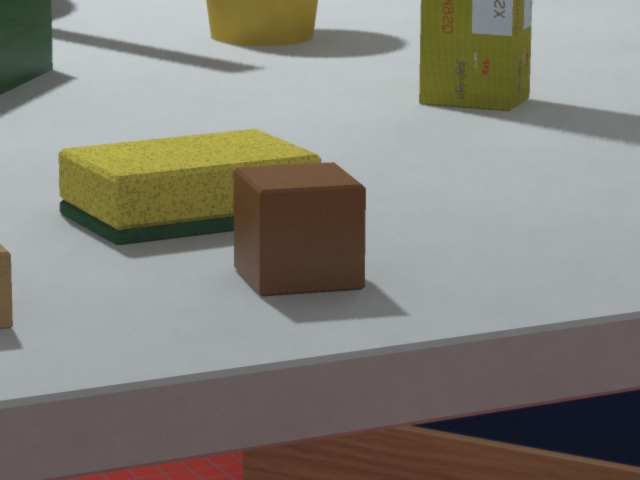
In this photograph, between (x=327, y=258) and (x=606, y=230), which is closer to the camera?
(x=327, y=258)

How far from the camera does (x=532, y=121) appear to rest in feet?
4.00

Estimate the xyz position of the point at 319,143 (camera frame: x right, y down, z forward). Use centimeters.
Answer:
(0.0, -4.6, 116.8)

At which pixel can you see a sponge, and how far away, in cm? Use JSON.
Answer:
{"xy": [164, 183], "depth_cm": 98.4}

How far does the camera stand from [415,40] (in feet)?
4.74

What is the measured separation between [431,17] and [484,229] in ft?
0.85

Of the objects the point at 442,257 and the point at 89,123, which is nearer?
the point at 442,257

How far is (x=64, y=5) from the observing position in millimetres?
1560

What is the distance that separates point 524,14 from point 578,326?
39.7 centimetres

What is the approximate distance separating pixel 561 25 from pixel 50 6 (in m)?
0.33

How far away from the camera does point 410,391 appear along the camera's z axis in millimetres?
857

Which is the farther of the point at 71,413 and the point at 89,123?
the point at 89,123

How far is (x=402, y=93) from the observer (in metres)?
1.29

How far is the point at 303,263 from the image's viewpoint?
0.91m

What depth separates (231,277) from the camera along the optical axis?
36.85 inches

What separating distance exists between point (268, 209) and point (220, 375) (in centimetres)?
9.8

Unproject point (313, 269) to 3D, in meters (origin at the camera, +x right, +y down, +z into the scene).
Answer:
(-0.002, 0.011, 0.912)

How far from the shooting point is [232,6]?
141.8 centimetres
